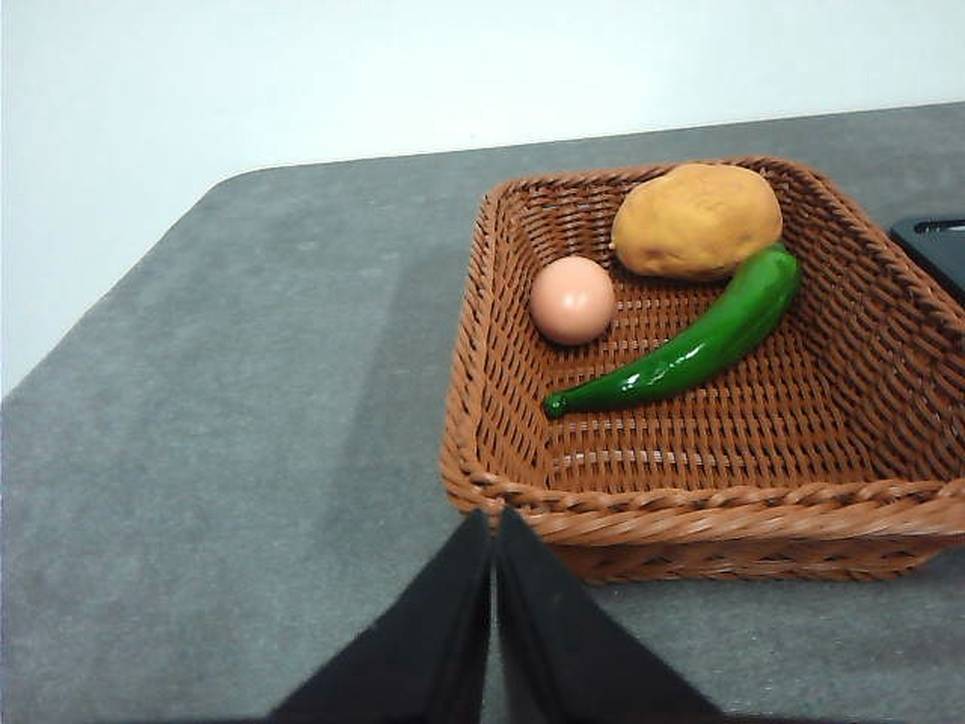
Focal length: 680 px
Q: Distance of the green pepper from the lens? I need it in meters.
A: The camera is 0.31 m from the green pepper.
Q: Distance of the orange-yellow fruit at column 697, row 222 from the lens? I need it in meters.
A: The camera is 0.36 m from the orange-yellow fruit at column 697, row 222.
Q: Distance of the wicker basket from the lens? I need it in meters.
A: The camera is 0.19 m from the wicker basket.
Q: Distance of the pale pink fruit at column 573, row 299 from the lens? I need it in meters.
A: The camera is 0.34 m from the pale pink fruit at column 573, row 299.
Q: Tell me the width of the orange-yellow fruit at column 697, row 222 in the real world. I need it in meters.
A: Approximately 0.09 m.
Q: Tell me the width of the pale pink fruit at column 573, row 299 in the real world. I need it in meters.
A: About 0.04 m across.
